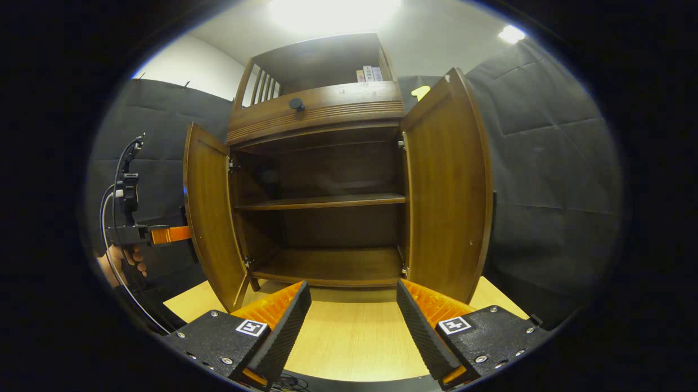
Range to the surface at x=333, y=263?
Its depth is about 25.4 inches.
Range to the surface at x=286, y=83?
Its depth is about 30.8 inches.
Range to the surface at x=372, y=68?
Its depth is about 25.2 inches.
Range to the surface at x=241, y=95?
Its depth is about 19.4 inches.
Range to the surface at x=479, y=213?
Its depth is about 6.4 inches.
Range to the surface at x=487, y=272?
Its depth is about 25.1 inches.
